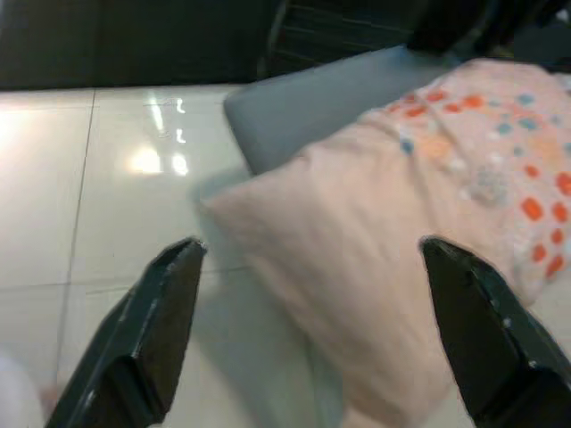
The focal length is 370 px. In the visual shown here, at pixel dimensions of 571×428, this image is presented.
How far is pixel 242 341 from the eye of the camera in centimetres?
90.6

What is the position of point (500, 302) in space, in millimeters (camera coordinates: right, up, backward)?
(46, -19, -79)

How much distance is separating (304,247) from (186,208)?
2.058 feet

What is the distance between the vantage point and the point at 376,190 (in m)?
0.50

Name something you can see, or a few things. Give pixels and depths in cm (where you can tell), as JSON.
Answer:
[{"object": "seat", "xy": [303, 97]}, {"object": "pillow", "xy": [429, 214], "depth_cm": 46.9}]

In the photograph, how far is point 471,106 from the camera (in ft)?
1.82

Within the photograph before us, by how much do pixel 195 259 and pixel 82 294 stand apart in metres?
0.97

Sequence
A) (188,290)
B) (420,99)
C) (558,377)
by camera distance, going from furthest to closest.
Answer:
(420,99)
(188,290)
(558,377)

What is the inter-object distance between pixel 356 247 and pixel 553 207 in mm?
261

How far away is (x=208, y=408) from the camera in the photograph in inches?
33.22

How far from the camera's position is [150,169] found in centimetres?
108.8

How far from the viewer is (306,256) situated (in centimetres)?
49.9

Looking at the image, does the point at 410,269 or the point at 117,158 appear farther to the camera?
the point at 117,158

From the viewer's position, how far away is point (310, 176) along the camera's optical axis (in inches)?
20.73

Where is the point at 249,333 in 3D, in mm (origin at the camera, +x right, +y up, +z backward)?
(-98, -299, -916)

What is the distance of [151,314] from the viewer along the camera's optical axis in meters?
0.07

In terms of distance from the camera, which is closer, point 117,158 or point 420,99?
point 420,99

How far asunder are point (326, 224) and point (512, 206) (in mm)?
239
